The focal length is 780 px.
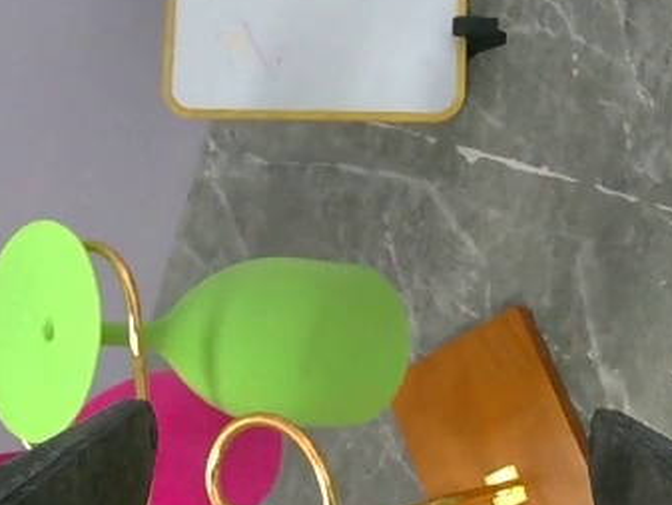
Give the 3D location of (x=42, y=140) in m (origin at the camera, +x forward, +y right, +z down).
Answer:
(0.646, -0.234, -0.088)

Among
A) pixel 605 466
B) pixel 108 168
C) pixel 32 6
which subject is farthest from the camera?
pixel 108 168

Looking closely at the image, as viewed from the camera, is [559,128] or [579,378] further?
[559,128]

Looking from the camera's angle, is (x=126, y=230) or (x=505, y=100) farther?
(x=126, y=230)

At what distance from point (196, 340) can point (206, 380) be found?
0.018 metres

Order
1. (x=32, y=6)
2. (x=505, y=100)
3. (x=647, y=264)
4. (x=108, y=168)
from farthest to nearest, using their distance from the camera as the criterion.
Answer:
(x=108, y=168), (x=32, y=6), (x=505, y=100), (x=647, y=264)

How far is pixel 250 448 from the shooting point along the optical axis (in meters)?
0.392

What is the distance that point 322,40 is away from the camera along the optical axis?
0.565 m

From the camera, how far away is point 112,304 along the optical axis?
2.433 ft

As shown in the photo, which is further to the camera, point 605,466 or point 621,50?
point 621,50

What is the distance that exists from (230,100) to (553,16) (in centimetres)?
23.1

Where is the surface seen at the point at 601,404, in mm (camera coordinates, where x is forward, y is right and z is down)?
(485, 170, 97)

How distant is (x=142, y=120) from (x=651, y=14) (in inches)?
16.74

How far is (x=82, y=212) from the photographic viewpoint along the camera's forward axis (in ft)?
2.266

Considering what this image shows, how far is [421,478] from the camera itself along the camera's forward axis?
0.537 m

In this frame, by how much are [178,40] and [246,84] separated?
5.8 cm

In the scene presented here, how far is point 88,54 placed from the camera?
653mm

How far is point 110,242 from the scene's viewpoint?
0.719 metres

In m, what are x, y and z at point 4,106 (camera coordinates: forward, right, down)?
(0.616, -0.250, -0.109)

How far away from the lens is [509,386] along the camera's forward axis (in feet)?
1.659

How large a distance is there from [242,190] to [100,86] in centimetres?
14.5

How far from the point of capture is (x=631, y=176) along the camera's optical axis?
0.494m

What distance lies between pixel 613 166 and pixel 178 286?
42.3cm
